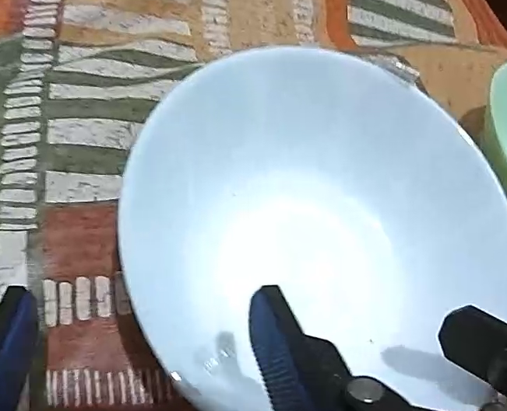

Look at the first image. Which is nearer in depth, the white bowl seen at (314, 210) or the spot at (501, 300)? The spot at (501, 300)
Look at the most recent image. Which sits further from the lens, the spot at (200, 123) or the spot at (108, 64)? The spot at (108, 64)
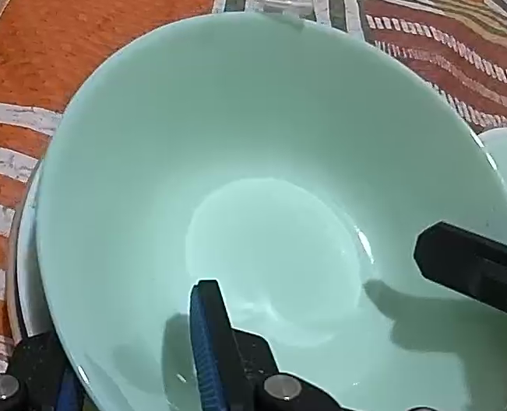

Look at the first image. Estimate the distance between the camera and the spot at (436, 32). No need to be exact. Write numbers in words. Three hundred fifty-three millimetres
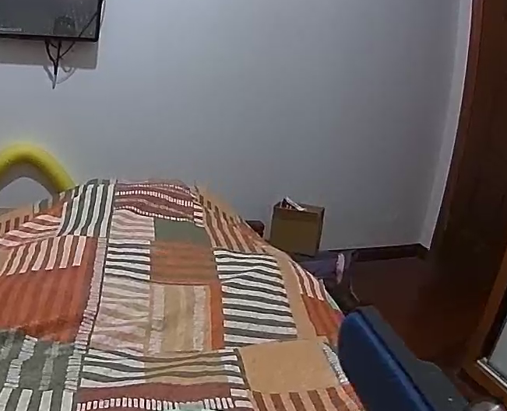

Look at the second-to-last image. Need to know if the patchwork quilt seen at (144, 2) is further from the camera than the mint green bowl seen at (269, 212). Yes
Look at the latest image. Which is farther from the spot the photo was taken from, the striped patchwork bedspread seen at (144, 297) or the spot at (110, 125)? The spot at (110, 125)
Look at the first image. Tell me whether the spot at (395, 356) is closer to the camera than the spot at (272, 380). No
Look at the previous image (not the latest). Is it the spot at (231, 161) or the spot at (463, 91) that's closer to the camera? The spot at (231, 161)
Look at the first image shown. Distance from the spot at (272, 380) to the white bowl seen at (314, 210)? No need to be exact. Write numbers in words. Ninety-eight millimetres
